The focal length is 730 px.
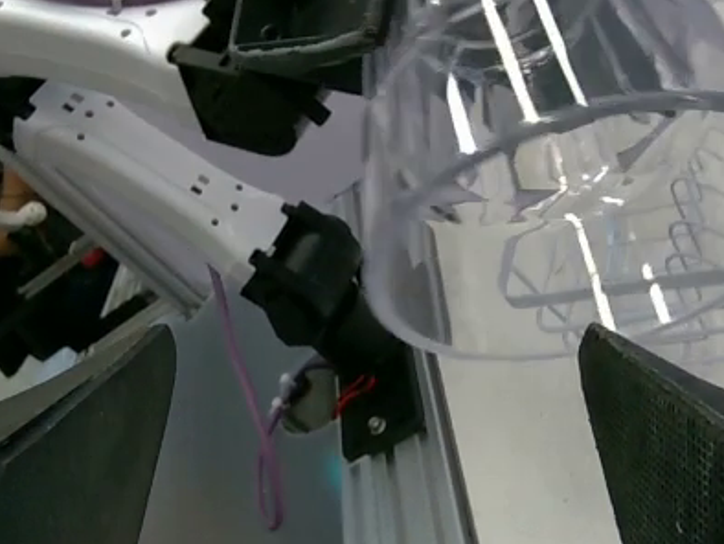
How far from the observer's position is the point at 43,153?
1.695 feet

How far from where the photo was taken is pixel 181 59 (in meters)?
0.360

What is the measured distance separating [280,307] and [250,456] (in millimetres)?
165

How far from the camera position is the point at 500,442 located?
0.481 meters

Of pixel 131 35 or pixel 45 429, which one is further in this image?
pixel 131 35

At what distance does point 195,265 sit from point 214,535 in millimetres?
361

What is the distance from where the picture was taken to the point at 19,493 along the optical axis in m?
0.087

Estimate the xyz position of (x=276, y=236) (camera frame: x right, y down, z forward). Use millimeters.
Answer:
(-63, -27, 534)

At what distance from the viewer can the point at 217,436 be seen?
2.279 ft

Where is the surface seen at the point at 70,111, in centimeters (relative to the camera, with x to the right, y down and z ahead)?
(-20.6, -11.4, 50.9)

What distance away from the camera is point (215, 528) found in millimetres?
610

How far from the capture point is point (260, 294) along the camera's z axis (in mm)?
545

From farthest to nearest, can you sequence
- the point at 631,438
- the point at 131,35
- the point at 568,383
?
the point at 568,383
the point at 131,35
the point at 631,438

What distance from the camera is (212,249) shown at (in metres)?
0.526

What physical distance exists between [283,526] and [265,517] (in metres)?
0.026

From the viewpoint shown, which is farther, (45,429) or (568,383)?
(568,383)

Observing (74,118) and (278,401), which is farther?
(278,401)

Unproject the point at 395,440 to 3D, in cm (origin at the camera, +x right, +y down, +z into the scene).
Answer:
(2.4, 12.0, 52.5)

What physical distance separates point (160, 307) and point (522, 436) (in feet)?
2.122

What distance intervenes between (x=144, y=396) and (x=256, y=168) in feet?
2.387

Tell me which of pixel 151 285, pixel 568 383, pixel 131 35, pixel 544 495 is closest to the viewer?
pixel 131 35

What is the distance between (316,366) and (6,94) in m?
0.328

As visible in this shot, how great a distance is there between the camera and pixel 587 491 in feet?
1.377
